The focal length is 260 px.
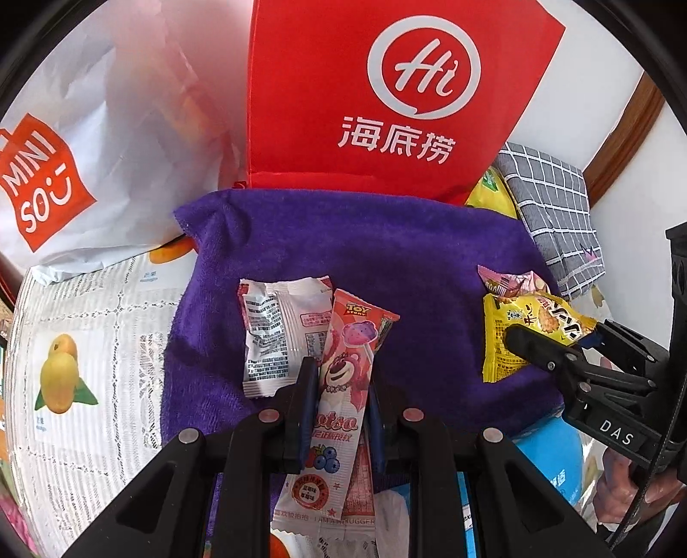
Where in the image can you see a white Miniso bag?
[86,150]

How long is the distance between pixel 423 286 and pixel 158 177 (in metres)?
0.218

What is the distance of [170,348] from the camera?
114 millimetres

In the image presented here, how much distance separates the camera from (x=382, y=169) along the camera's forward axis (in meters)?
0.196

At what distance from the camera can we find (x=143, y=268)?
17.1cm

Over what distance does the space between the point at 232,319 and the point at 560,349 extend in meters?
0.189

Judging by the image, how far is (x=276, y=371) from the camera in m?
0.143

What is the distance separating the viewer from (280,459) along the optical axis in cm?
6.1

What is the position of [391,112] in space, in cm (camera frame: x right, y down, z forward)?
(3.8, -13.0, 14.9)

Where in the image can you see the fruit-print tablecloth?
[86, 344]

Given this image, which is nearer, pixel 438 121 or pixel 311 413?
pixel 311 413

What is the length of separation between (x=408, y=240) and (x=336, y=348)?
16.0cm

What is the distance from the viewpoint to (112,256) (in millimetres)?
159

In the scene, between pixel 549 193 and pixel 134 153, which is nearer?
pixel 134 153

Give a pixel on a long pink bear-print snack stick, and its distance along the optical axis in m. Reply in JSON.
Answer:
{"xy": [357, 326], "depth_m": 0.117}

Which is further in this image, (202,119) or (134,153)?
(202,119)

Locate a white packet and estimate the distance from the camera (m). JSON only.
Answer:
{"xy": [275, 335], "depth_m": 0.150}

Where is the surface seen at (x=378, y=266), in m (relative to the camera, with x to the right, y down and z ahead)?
(0.033, -0.026, 0.213)

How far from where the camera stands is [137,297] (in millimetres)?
158

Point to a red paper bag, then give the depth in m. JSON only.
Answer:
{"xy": [387, 107], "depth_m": 0.145}

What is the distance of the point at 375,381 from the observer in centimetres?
9.6

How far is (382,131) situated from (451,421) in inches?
8.47

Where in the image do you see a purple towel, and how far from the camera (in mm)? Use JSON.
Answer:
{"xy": [387, 245], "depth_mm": 226}
